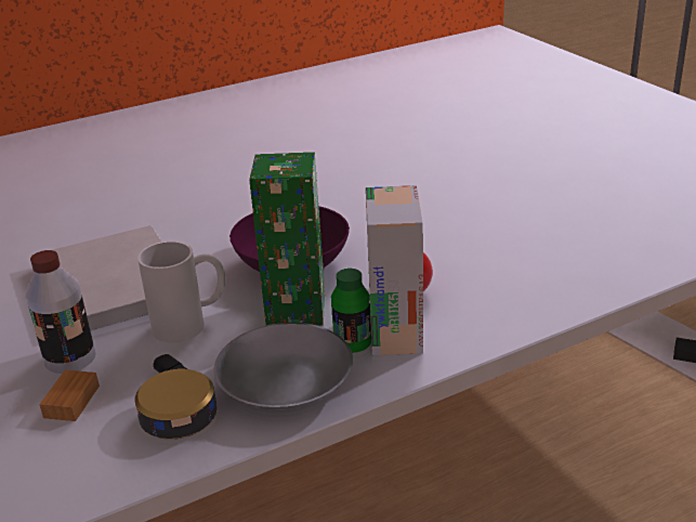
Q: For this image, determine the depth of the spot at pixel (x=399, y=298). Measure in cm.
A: 104.4 centimetres
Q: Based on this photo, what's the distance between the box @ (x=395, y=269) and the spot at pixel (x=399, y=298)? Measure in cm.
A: 3.9 centimetres
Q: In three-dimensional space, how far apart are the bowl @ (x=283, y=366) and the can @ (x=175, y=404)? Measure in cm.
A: 14.8 centimetres
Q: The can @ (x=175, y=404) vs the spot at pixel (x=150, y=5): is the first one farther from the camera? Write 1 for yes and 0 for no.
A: 0
